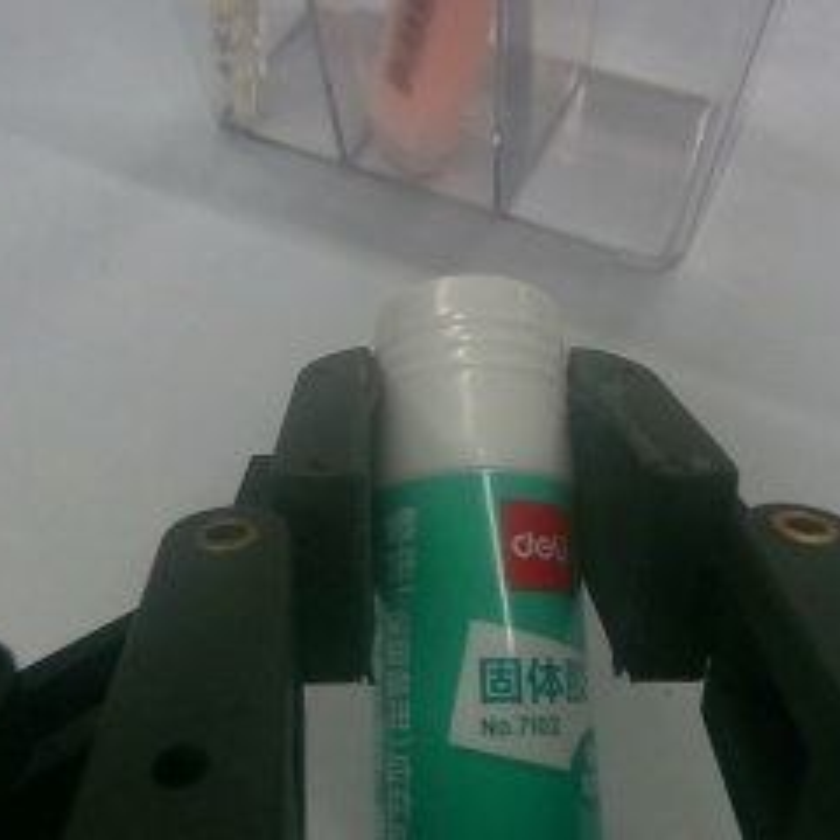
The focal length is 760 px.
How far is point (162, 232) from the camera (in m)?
0.19
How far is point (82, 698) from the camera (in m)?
0.07
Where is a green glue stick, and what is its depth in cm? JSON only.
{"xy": [484, 761], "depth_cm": 8.0}
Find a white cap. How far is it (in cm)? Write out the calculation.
Position in the image: (470, 351)
Endpoints: (383, 380), (562, 376)
Apparent span = √((562 − 383)² + (380 − 376)²) = 179 px
Real span ≈ 2.3 cm
Depth = focal length × real span ÷ apparent span = 760 × 2.3 ÷ 179 = 9.8 cm
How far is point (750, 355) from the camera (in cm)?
15.8
